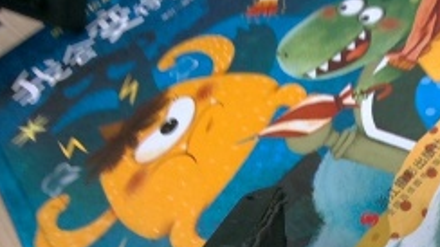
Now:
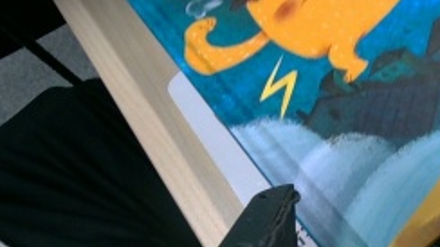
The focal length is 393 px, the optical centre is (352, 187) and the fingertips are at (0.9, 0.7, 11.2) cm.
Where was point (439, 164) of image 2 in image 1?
out of view
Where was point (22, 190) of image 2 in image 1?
out of view
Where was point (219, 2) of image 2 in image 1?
[75, 176]
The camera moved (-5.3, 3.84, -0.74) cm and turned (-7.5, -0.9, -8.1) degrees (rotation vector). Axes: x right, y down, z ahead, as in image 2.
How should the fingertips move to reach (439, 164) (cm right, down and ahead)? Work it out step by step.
In image 1: out of view, so can't triangulate
Estimated depth: about 10.2 cm
Right of the camera = (x - centre x) * depth / focal length = (439 - 352) * 10.2 / 393 = 2.3 cm
Down from the camera = (y - centre y) * depth / focal length = (164 - 187) * 10.2 / 393 = -0.6 cm
Offset = (right, down, depth) - fingertips = (2.3, -0.6, 10.2) - (0.9, 0.7, 11.2) = (1.4, -1.3, -1.0) cm
Between the fingers? maybe
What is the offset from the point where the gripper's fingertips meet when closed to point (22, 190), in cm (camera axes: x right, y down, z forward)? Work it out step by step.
In image 1: out of view, so can't triangulate
Estimated depth: about 24.6 cm
Right of the camera: about -20.9 cm
Down from the camera: about 0.2 cm
Offset = (right, down, depth) - fingertips = (-20.9, 0.2, 24.6) - (0.9, 0.7, 11.2) = (-21.8, -0.5, 13.4) cm
Between the fingers? no
